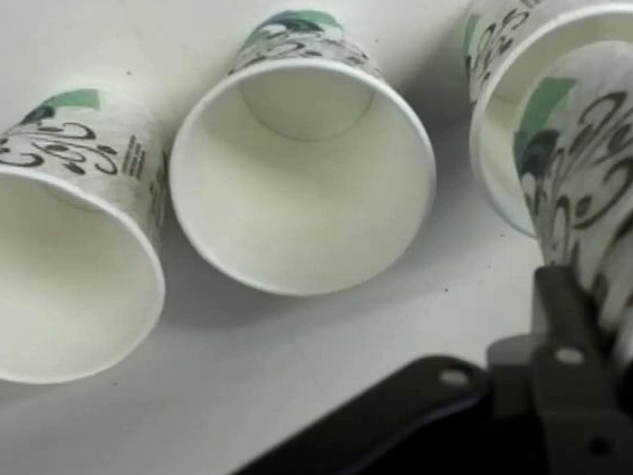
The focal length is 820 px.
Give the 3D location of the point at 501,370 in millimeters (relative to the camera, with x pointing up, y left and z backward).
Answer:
(-22, -31, -133)

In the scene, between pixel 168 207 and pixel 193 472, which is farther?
pixel 193 472

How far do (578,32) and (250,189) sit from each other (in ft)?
0.49

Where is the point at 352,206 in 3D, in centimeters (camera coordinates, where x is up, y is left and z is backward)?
(1.3, -1.5, -34.1)

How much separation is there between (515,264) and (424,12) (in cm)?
14.3

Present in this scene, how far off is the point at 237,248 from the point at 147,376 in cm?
18.3

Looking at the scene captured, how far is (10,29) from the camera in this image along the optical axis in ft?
1.19

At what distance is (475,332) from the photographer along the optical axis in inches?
17.62

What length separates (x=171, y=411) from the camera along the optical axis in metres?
0.47

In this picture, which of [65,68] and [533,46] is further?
[65,68]

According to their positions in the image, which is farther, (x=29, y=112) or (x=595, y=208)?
(x=29, y=112)

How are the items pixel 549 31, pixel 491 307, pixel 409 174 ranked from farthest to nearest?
pixel 491 307
pixel 409 174
pixel 549 31

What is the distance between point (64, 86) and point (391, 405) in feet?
0.98

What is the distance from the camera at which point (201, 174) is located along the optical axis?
299mm

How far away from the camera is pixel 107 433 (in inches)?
18.87

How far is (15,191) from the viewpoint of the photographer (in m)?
0.38

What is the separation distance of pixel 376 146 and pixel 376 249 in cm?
7.1

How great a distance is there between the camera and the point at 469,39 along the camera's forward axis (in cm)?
33.5

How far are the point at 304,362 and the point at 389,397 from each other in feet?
1.12

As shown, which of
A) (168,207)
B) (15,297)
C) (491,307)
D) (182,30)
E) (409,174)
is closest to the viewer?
(409,174)

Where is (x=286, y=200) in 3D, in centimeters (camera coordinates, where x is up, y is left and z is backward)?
(1.6, 1.2, -35.4)

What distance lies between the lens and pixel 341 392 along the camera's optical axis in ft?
1.53

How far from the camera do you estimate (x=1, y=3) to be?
35.8 centimetres
